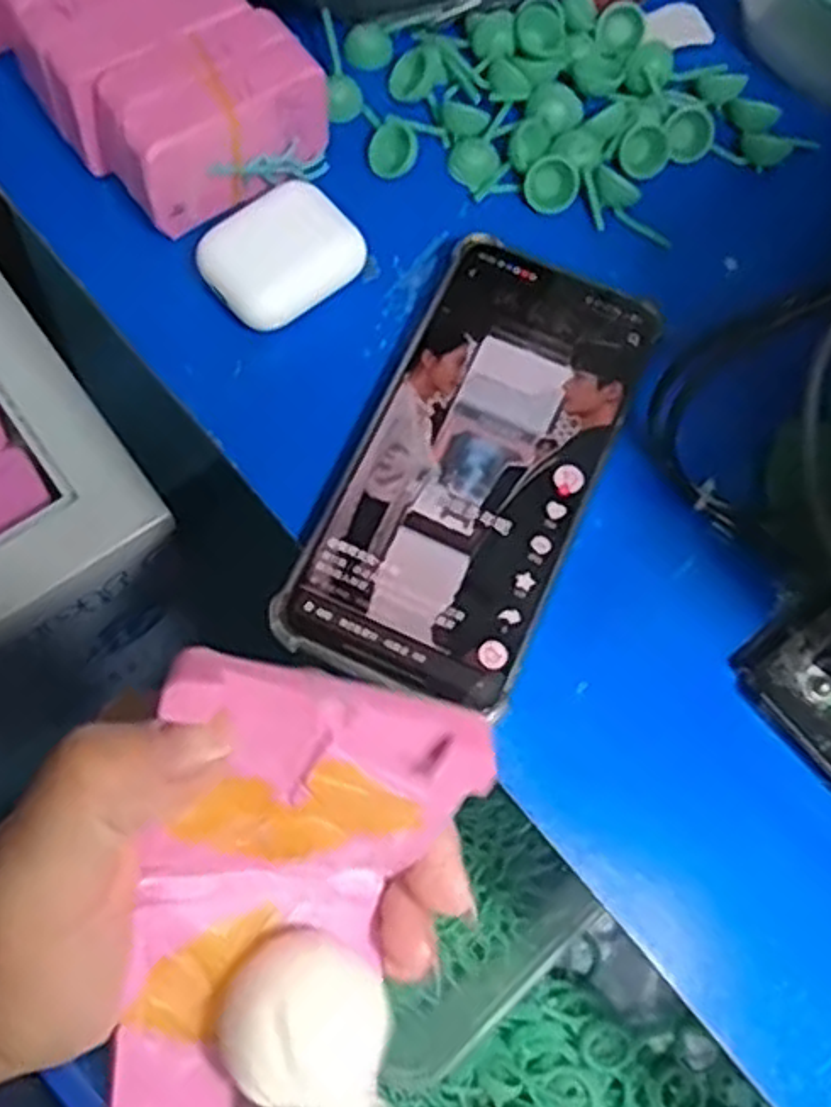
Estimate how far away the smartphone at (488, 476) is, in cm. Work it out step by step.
Opposite edges: (547, 263), (370, 680)
Real span parallel to the image plane ≈ 15.0 cm
Apparent span = sqrt((547 - 370)^2 + (680 - 263)^2) = 453 px
Focal length ≈ 960 px
Distance from the camera = focal length * real span / apparent span = 960 * 15.0 / 453 = 31.8 cm
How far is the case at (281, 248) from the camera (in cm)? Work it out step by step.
Opposite edges: (218, 297), (343, 213)
Real span parallel to the image plane ≈ 5.3 cm
Apparent span = sqrt((343 - 218)^2 + (297 - 213)^2) = 151 px
Distance from the camera = focal length * real span / apparent span = 960 * 5.3 / 151 = 33.7 cm
